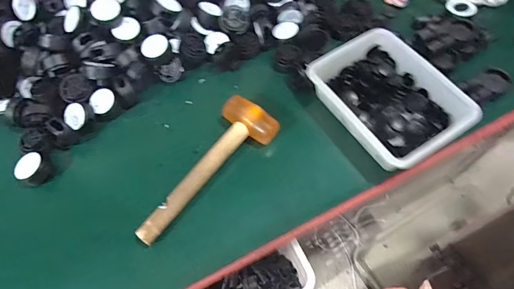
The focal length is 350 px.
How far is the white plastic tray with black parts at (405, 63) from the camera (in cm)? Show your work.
Edge pixels: (344, 43), (441, 148)
Actual size ~ 24.3 cm
Apparent size = sqrt((441 - 344)**2 + (148 - 43)**2) = 143 px
Distance from the camera = focal length * actual size / apparent size = 350 * 24.3 / 143 = 59.5 cm
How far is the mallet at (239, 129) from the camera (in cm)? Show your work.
Edge pixels: (135, 235), (262, 108)
Actual size ~ 28.8 cm
Apparent size = sqrt((262 - 135)**2 + (235 - 108)**2) = 180 px
Distance from the camera = focal length * actual size / apparent size = 350 * 28.8 / 180 = 56.0 cm
